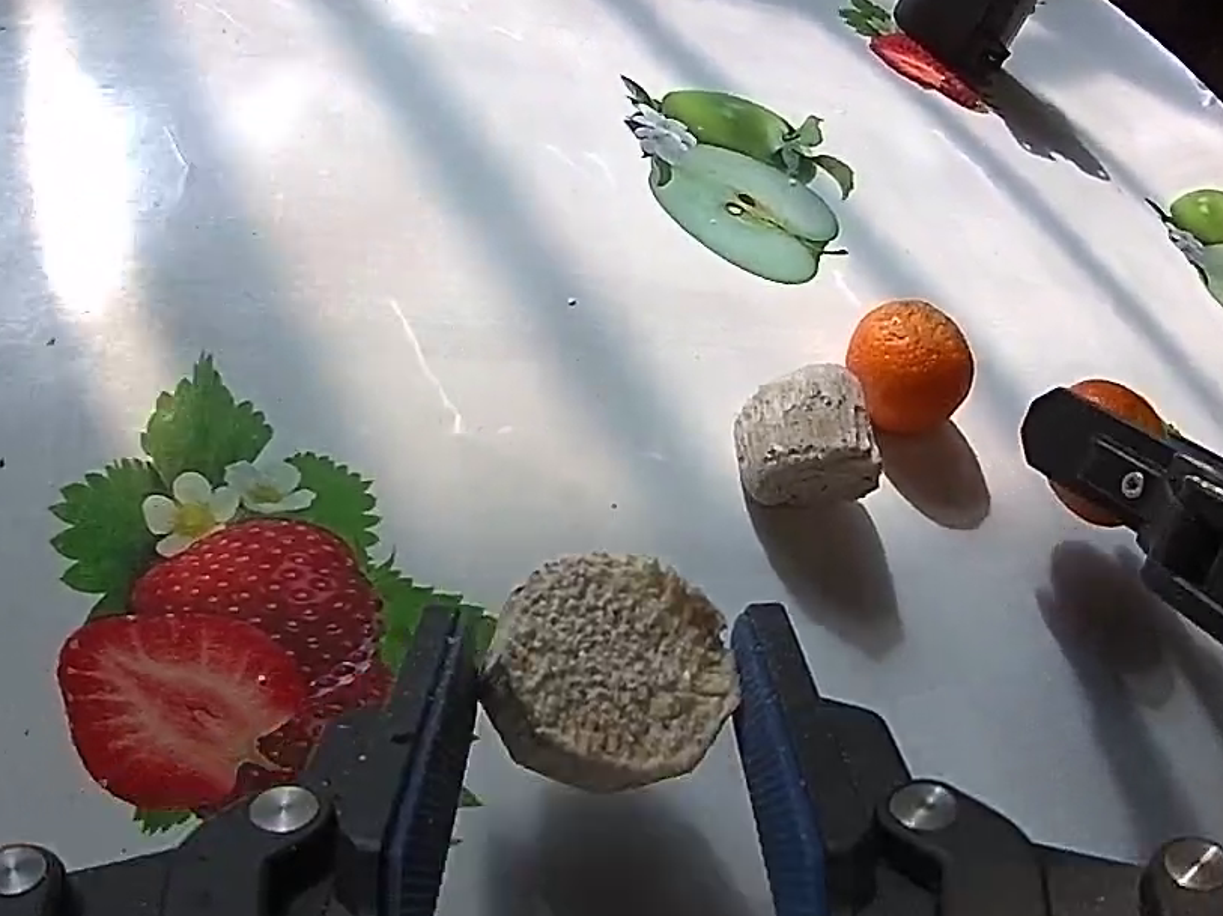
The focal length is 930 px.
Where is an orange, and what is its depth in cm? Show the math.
Position in the image: (912, 361)
Edges: (883, 304), (940, 425)
Size in the image = √((940 − 883)² + (425 − 304)²) = 134 px
True size ≈ 3.1 cm
Distance = focal length × true size / size in the image = 930 × 3.1 / 134 = 21.5 cm
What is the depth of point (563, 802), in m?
0.14
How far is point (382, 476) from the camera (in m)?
0.17
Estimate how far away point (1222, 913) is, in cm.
5.7
